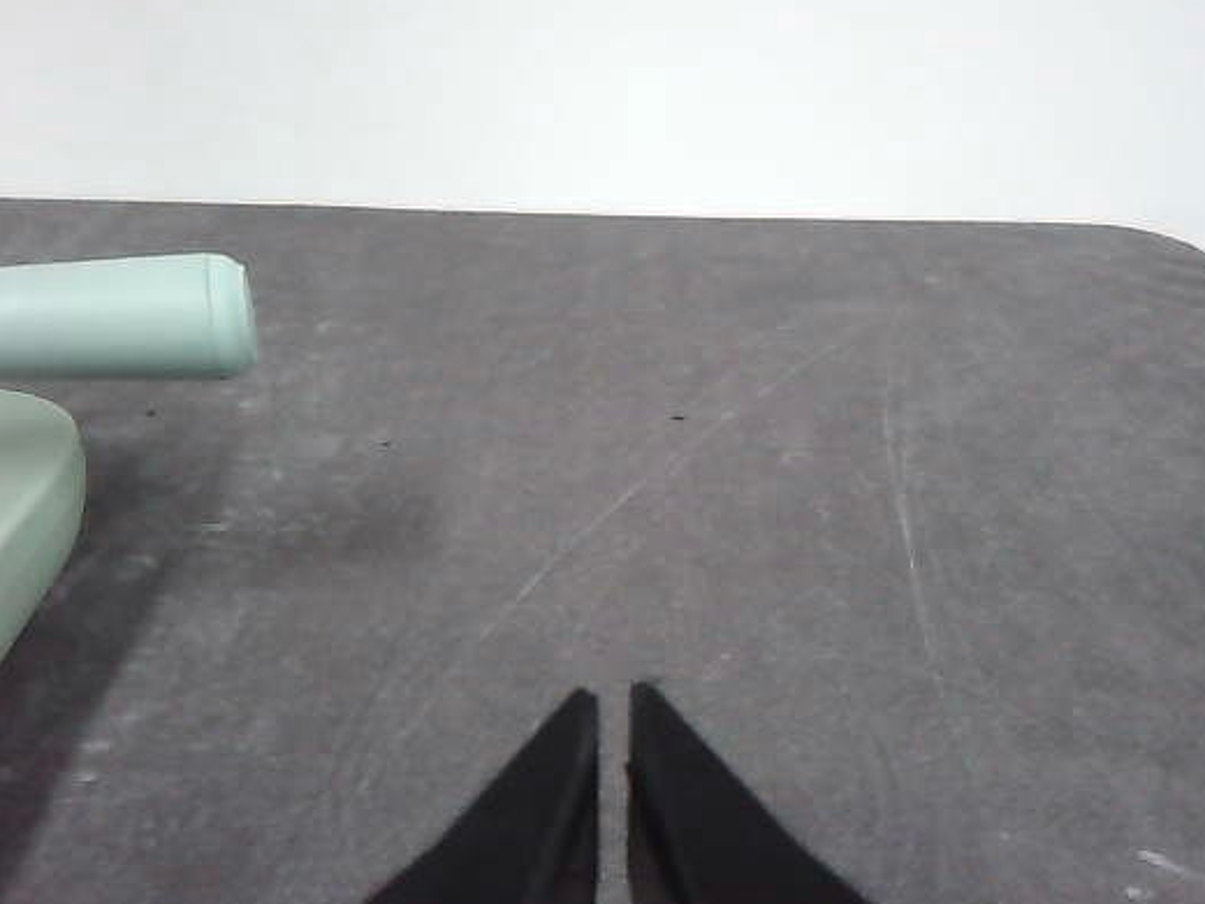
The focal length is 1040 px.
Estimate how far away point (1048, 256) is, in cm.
68.5
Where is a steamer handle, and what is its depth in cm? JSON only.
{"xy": [70, 316], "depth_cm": 25.3}
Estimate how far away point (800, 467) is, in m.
0.434
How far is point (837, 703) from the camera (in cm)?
31.5
